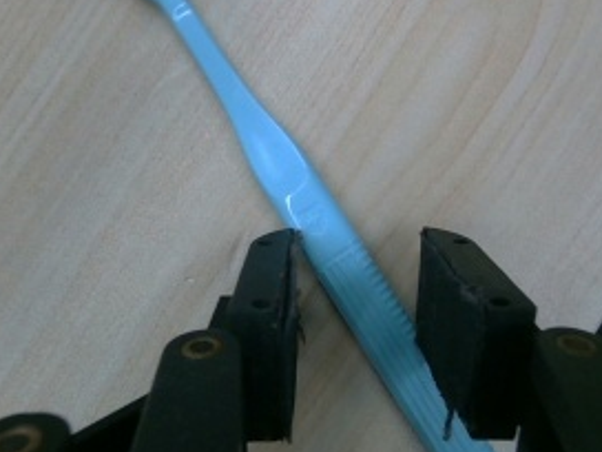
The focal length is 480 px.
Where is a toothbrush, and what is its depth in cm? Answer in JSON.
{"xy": [350, 278], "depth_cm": 10.9}
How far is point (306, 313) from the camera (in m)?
0.112
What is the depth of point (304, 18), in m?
0.112
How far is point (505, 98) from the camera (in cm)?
11.1
